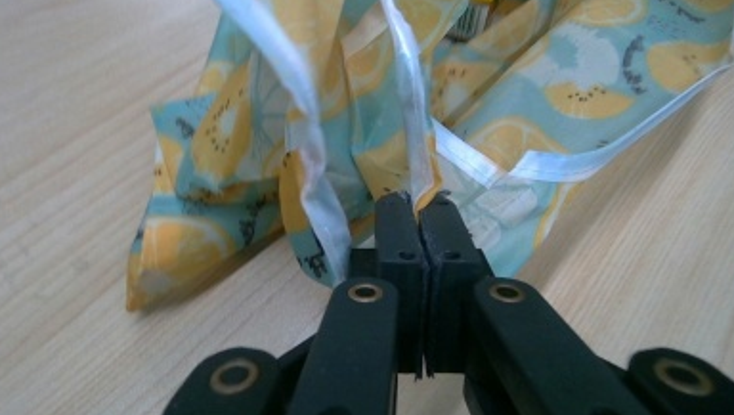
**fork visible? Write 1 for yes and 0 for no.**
0

